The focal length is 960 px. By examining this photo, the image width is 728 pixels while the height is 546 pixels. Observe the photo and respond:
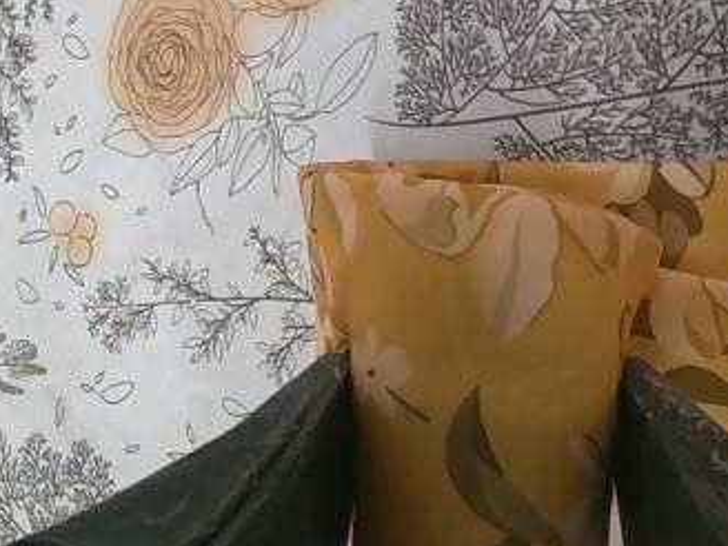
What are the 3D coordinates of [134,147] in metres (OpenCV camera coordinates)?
(-0.053, -0.030, 0.234)

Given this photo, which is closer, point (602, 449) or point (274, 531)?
point (274, 531)

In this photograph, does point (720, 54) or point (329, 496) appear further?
point (720, 54)

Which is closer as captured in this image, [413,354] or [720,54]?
[413,354]

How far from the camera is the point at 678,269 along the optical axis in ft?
0.527

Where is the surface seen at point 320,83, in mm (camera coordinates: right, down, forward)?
(-8, -40, 204)

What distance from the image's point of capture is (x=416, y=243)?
0.119m

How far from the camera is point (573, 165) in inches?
6.76

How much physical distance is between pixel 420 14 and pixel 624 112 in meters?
0.048

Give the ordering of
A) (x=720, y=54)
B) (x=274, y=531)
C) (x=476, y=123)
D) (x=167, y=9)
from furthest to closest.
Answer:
(x=167, y=9) > (x=476, y=123) > (x=720, y=54) > (x=274, y=531)

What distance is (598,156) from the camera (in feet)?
0.562

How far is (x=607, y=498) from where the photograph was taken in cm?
12.8

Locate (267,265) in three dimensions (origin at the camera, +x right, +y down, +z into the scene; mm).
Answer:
(-20, -2, 214)

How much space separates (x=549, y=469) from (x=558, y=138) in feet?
0.248

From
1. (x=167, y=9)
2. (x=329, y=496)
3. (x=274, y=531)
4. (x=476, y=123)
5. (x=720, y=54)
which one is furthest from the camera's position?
(x=167, y=9)

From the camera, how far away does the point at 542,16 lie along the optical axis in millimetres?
176

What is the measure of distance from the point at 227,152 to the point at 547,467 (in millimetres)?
123

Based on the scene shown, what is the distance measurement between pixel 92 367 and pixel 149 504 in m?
0.161

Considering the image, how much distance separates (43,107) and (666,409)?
0.618 feet

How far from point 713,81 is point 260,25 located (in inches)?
3.95

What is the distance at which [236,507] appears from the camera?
8.9 cm

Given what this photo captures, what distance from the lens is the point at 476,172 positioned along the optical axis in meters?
0.183

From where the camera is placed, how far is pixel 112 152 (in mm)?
237
